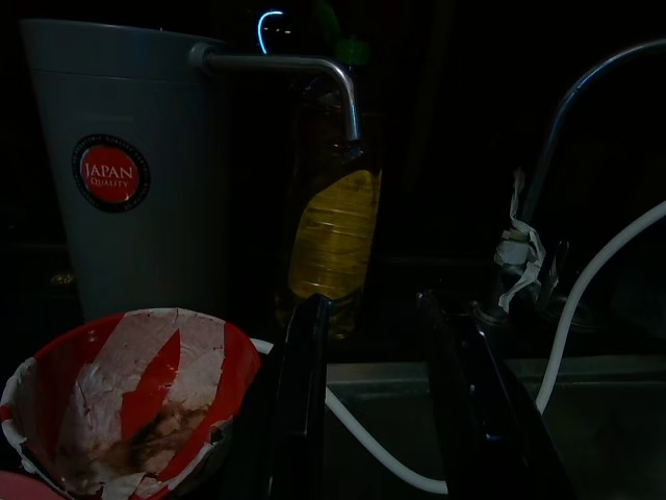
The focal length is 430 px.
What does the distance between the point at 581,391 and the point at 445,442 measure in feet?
1.56

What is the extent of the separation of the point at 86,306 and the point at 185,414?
118 mm

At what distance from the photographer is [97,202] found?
0.28 meters

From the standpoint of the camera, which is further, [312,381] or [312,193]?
[312,193]

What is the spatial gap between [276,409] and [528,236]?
42.0cm

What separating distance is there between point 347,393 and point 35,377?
251 millimetres

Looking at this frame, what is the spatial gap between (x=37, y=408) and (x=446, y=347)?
24.7 cm

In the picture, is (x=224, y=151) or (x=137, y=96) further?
(x=224, y=151)

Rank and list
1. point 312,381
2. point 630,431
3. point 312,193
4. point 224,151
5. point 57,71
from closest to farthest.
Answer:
point 312,381 → point 57,71 → point 224,151 → point 312,193 → point 630,431

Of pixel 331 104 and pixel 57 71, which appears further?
pixel 331 104

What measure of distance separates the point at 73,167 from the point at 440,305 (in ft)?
0.89

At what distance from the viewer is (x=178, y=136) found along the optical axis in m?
0.27

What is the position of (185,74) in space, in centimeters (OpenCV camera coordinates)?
(-9.5, -10.8, 26.1)

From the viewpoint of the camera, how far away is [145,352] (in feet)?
1.00

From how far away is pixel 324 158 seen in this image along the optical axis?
0.36m

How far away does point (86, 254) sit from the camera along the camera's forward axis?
302 millimetres

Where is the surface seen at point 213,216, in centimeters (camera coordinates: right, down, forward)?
(-9.6, -2.6, 32.4)

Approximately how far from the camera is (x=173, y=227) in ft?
0.98

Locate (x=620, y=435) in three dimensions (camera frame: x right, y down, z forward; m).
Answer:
(0.335, 0.222, 0.504)

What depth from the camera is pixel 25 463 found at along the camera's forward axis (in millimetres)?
200

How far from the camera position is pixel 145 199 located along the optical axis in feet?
0.93

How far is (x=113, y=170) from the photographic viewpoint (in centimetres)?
27.0

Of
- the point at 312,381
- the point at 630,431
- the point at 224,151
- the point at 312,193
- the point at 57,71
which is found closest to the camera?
the point at 312,381
